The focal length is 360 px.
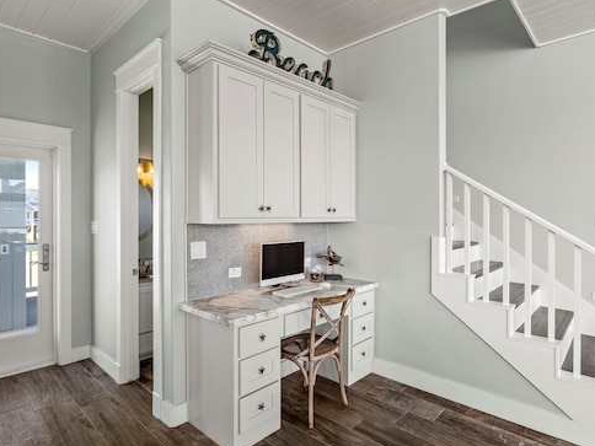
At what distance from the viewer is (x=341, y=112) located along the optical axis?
3313 mm

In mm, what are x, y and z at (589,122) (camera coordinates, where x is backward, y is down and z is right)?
(-3244, -888, 2583)

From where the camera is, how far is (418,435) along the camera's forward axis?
232cm

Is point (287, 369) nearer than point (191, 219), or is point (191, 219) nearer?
point (191, 219)

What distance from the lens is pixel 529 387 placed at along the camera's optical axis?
2443mm

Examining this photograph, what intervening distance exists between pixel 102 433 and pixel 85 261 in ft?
5.65

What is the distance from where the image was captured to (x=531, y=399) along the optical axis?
2428 millimetres

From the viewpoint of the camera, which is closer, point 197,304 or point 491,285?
point 197,304

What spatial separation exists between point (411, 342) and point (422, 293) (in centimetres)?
44

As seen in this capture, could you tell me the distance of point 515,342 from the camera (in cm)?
249

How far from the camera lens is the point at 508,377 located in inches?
99.7

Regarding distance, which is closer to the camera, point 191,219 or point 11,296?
point 191,219

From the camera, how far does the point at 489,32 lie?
3.67m

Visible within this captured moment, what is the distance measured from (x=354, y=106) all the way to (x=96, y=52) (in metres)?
2.47

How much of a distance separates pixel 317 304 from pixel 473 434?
1.32 meters

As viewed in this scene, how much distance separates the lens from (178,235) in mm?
2518

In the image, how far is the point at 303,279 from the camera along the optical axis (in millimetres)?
3367

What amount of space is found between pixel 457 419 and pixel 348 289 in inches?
45.7

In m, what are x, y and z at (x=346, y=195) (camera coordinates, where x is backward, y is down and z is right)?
(-3.36, -0.25, 0.45)

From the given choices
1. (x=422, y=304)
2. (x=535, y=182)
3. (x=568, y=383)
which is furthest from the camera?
(x=535, y=182)

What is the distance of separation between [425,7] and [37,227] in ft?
12.6

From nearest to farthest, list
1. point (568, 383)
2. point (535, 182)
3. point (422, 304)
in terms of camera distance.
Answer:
1. point (568, 383)
2. point (422, 304)
3. point (535, 182)

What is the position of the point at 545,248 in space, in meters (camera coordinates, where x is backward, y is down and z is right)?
(-3.50, 0.25, 2.38)
